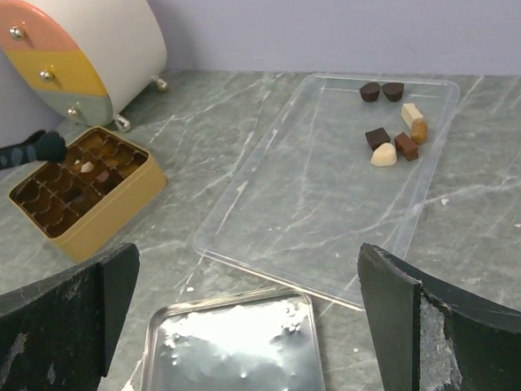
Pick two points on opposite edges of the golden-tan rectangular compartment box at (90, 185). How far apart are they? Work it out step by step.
Real span ≈ 18.0 cm
Opposite edges: (42, 231), (134, 144)
Span in the image = √((134 − 42)² + (231 − 144)²) = 127 px
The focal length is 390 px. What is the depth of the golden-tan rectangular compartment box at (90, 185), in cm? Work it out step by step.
Depth = focal length × real span / span in the image = 390 × 18.0 / 127 = 55.3 cm
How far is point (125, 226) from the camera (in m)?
0.56
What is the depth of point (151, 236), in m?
0.53
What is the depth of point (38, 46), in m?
0.61
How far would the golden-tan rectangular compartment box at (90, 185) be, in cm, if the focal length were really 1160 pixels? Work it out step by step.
Depth = focal length × real span / span in the image = 1160 × 18.0 / 127 = 164.4 cm
